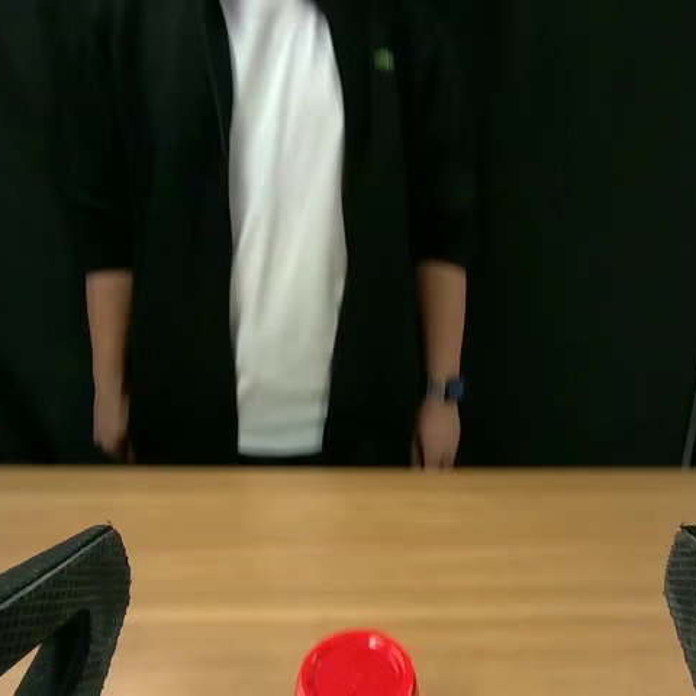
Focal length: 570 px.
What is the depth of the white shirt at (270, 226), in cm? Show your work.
Physical size ≈ 13.1 cm
Opposite edges: (232, 228), (342, 225)
Size in pixels = √((342 − 232)² + (228 − 225)²) = 110 px
Distance from the camera = focal length × physical size ÷ size in pixels = 570 × 13.1 ÷ 110 = 67.9 cm
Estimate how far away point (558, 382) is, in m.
1.04
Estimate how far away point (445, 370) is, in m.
0.78
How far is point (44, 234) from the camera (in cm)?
76.9
